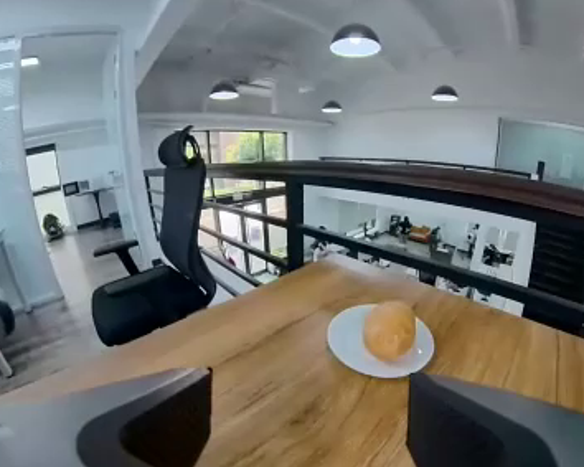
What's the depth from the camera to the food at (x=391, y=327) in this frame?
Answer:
The range from the camera to the food at (x=391, y=327) is 0.29 m.
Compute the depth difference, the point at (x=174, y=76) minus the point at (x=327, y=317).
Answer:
Seen from the camera, the point at (x=174, y=76) lies further off than the point at (x=327, y=317) by about 4.27 m.
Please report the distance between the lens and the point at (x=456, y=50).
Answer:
Looking through the camera, the point at (x=456, y=50) is about 4.00 m away.
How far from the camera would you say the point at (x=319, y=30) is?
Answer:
Looking through the camera, the point at (x=319, y=30) is about 3.91 m away.
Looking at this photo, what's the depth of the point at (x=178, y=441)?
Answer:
The estimated depth of the point at (x=178, y=441) from the camera is 0.06 m.
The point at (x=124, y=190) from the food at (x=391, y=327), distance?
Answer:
The distance separating the point at (x=124, y=190) and the food at (x=391, y=327) is roughly 2.85 m.
